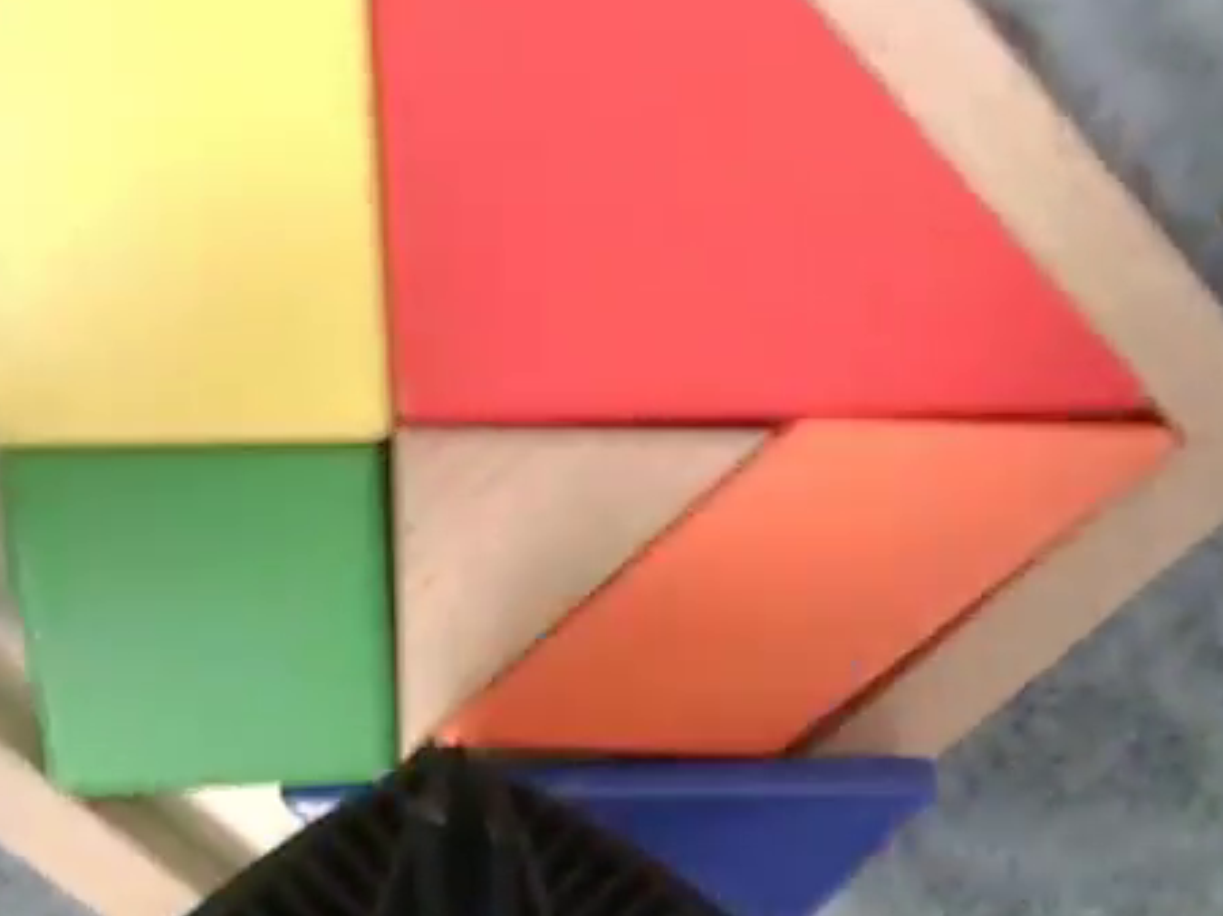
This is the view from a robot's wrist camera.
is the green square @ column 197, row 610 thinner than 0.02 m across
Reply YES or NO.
NO
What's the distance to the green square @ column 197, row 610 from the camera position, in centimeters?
I'd estimate 12 cm.
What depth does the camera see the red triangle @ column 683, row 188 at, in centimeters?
Approximately 11 cm.
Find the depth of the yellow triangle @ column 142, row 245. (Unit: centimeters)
Approximately 11 cm.
